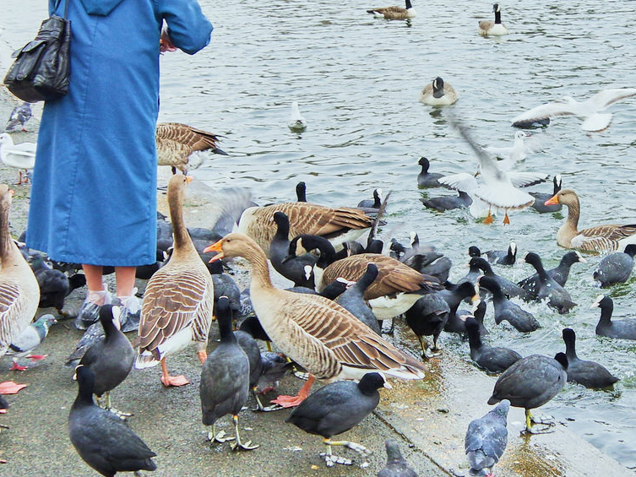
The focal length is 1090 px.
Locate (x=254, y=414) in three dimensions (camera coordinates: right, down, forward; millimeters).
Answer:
(-373, 1042, 6467)

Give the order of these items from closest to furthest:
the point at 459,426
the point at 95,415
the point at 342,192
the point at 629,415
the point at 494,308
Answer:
the point at 95,415 < the point at 459,426 < the point at 629,415 < the point at 494,308 < the point at 342,192

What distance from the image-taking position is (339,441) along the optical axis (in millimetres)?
5954

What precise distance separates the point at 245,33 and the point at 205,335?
54.3ft

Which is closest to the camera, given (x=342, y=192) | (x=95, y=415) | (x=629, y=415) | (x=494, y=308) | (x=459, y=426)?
(x=95, y=415)

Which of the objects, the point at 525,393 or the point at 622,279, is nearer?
the point at 525,393

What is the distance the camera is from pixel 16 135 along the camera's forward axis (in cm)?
1276

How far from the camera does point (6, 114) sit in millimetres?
13424

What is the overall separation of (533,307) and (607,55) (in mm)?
11462

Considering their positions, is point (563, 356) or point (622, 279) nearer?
point (563, 356)

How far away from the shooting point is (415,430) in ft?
20.0

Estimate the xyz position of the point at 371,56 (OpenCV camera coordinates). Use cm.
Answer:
(100, -338, 2035)

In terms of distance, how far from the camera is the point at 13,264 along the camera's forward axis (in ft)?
22.3

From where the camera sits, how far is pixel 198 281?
265 inches

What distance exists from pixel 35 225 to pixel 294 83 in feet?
38.7

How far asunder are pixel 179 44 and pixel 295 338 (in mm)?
1876

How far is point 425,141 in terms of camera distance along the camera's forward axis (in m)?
14.9

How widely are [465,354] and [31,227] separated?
3.45 m

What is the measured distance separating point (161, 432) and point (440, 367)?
2.15 m

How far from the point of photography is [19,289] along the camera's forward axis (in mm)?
6627

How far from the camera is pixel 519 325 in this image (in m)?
8.97

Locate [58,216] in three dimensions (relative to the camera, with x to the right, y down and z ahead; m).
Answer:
(-1.57, -0.13, 6.68)

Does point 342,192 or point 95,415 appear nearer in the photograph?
point 95,415
